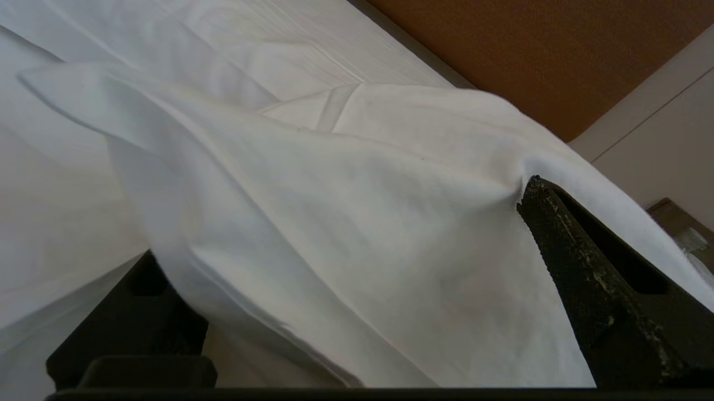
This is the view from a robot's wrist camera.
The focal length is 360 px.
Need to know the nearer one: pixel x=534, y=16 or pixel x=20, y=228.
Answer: pixel x=20, y=228
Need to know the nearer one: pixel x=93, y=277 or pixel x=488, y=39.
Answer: pixel x=93, y=277
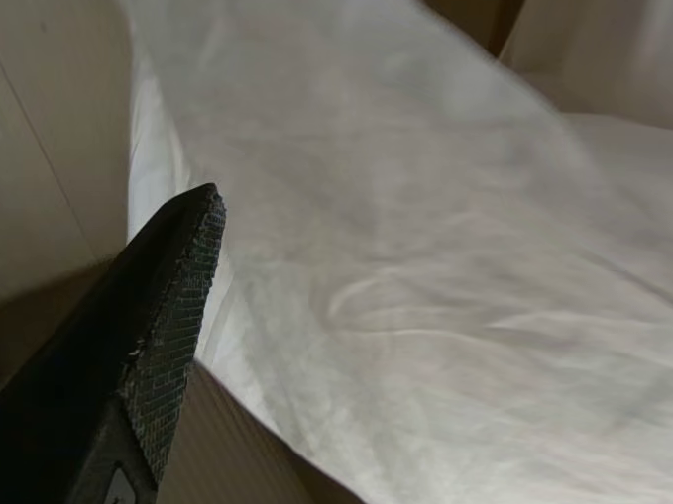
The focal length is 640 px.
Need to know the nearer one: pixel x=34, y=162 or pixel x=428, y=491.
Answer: pixel x=428, y=491
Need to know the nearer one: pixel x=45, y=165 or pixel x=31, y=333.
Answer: pixel x=45, y=165
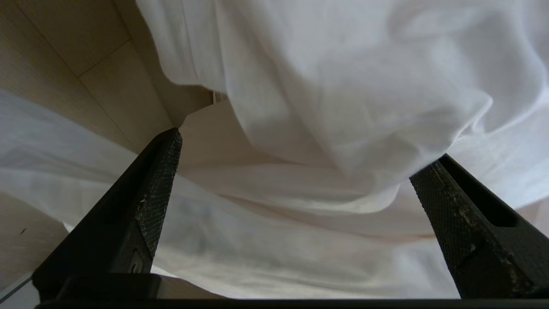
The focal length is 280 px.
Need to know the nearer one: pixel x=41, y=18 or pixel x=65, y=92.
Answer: pixel x=41, y=18
